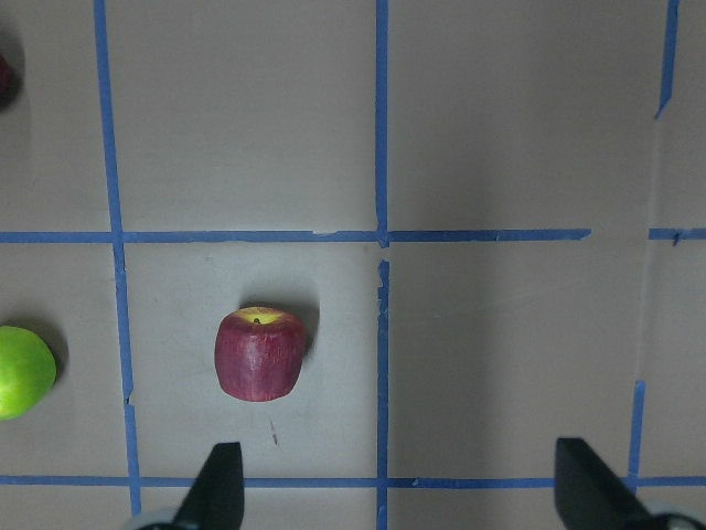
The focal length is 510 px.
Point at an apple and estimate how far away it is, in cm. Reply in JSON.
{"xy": [260, 341], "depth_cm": 40.5}
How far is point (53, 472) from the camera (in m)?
0.500
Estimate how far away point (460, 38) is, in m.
0.432
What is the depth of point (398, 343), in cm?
47.5
